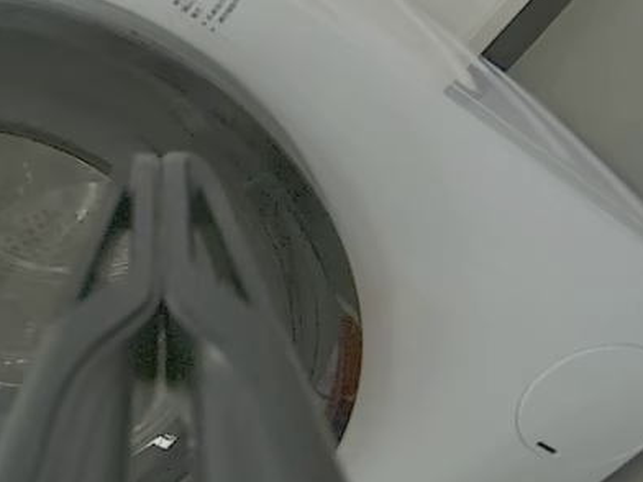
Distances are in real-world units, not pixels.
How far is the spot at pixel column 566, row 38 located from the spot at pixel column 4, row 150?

around 30.8 inches

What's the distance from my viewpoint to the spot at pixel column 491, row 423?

around 25.2 inches

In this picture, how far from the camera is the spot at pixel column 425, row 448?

around 25.5 inches

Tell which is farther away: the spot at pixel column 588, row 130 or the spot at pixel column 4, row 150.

the spot at pixel column 588, row 130

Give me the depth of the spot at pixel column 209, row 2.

around 17.5 inches

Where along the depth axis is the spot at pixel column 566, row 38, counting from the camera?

around 42.3 inches

